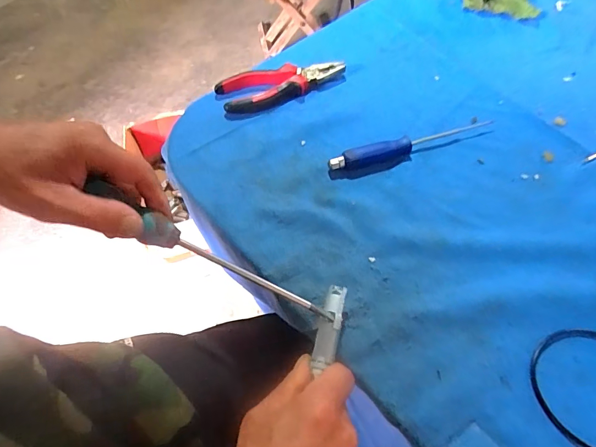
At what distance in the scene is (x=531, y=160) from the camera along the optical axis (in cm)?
43.5

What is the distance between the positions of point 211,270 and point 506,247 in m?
0.784

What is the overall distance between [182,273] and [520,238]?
0.867m

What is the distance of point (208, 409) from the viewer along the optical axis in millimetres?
425

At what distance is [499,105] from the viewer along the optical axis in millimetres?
481

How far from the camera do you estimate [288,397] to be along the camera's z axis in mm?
287

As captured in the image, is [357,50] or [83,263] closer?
[357,50]

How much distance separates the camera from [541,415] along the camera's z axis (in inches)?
12.19

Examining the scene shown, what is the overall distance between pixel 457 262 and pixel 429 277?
0.031 metres

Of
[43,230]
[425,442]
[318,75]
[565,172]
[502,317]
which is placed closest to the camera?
[425,442]

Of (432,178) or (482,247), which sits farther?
(432,178)

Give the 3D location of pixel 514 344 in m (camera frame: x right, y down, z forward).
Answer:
(0.176, 0.099, 0.335)

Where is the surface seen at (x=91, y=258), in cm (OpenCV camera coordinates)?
(-60.6, 10.2, 109.2)

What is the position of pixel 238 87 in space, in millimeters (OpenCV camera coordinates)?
(-76, -173, 491)

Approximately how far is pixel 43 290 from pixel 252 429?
42.75 inches

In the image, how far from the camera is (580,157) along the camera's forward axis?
442 mm

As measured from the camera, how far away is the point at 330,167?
0.423 metres

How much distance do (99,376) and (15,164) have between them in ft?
0.832

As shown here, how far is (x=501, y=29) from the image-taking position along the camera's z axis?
557 mm

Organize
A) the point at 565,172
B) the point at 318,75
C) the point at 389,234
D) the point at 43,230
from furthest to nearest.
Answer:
the point at 43,230 > the point at 318,75 > the point at 565,172 > the point at 389,234

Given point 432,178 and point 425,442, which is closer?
point 425,442

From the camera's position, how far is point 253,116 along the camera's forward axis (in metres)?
0.470

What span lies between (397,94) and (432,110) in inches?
1.82
